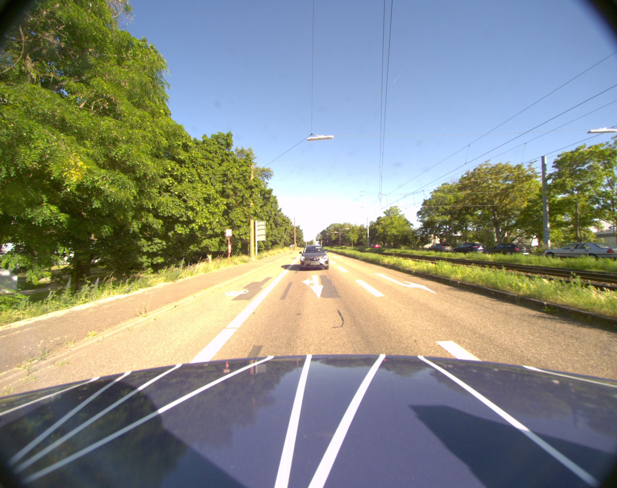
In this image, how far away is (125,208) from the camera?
5235mm

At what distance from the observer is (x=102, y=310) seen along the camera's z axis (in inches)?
237

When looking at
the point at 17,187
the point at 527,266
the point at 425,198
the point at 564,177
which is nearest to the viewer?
the point at 17,187

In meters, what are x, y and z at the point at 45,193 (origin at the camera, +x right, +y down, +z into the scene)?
(-6.73, -1.34, 5.53)

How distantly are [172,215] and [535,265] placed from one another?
761 inches

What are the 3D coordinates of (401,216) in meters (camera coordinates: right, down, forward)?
(27.91, -8.96, 66.15)

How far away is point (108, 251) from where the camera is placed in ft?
26.8

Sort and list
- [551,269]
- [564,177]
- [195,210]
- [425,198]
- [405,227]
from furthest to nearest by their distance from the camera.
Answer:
[405,227] > [425,198] > [564,177] > [551,269] > [195,210]

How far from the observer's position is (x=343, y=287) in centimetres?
840

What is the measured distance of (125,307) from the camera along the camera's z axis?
633 cm

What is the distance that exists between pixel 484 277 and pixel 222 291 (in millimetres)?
9112

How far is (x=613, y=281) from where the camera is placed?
8.55 meters

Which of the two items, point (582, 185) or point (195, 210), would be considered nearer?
point (195, 210)

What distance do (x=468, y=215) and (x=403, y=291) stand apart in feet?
130

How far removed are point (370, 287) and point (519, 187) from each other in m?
36.9

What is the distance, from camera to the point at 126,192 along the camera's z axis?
5152 mm

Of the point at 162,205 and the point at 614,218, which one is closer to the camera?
the point at 162,205

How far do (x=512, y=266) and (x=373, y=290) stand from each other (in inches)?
428

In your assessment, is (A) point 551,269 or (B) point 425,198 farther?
(B) point 425,198

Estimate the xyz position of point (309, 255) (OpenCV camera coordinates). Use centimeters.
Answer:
(1, 56, 1425)

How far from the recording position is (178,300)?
6998mm

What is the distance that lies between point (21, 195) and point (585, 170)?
35674mm

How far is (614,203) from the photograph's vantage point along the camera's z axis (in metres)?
21.2
